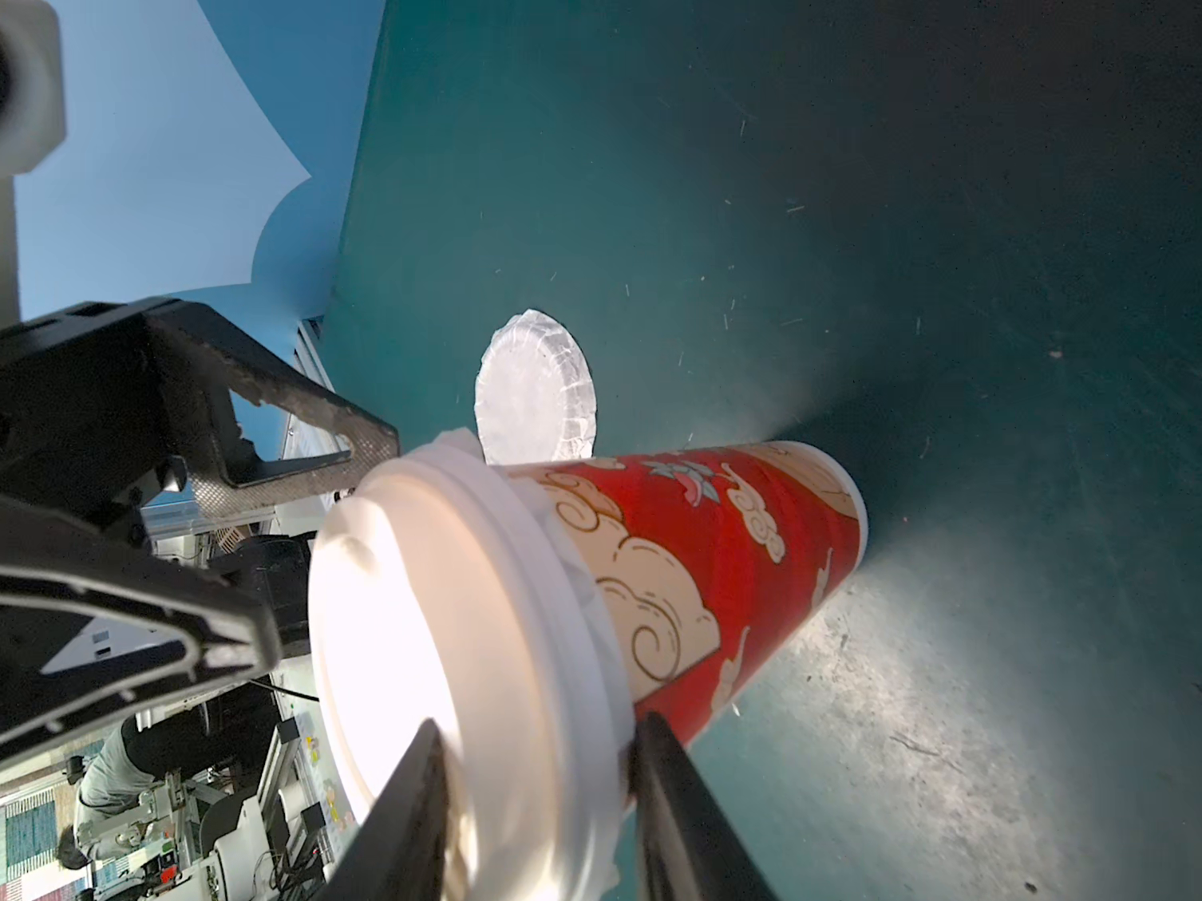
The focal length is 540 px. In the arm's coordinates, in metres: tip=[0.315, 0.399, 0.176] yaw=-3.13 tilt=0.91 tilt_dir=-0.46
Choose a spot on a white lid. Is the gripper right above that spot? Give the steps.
White lid: pixel (452, 633)
Spot straight below the gripper: (837, 580)
Error right in the image ≈ -0.001 m
Error up in the image ≈ 0.025 m (measured in the arm's xy plane; from this camera angle, the point appears below the landing spot)
Image right, in the arm's axes = (cos(yaw), sin(yaw)) = (cos(-3.13), sin(-3.13)) = (-1.000, -0.012)
Image up, in the arm's axes = (-sin(yaw), cos(yaw)) = (0.012, -1.000)
Move = error right × image right + error up × image up = -0.001 × (-1.000, -0.012) + 0.025 × (0.012, -1.000) = (0.001, -0.025) m
New position = tip + move = (0.315, 0.399) + (0.001, -0.025) = (0.316, 0.374) m
Length of the move = √(0.001² + (-0.025)²) = 0.025 m
Lined up (within 0.02 m)? 0.025 ≥ 0.02, so no
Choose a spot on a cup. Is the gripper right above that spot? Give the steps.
Cup: pixel (532, 603)
Spot straight below the gripper: (837, 580)
Error right in the image ≈ 0.007 m (measured in the arm's xy plane; from this camera angle, the point appears left of the landing spot)
Error up in the image ≈ 0.030 m (measured in the arm's xy plane; from this camera angle, the point appears below the landing spot)
Image right, in the arm's axes = (cos(yaw), sin(yaw)) = (cos(-3.13), sin(-3.13)) = (-1.000, -0.012)
Image up, in the arm's axes = (-sin(yaw), cos(yaw)) = (0.012, -1.000)
Move = error right × image right + error up × image up = 0.007 × (-1.000, -0.012) + 0.030 × (0.012, -1.000) = (-0.007, -0.030) m
New position = tip + move = (0.315, 0.399) + (-0.007, -0.030) = (0.308, 0.369) m
Length of the move = √((-0.007)² + (-0.030)²) = 0.031 m
Lined up (within 0.02 m)? 0.031 ≥ 0.02, so no
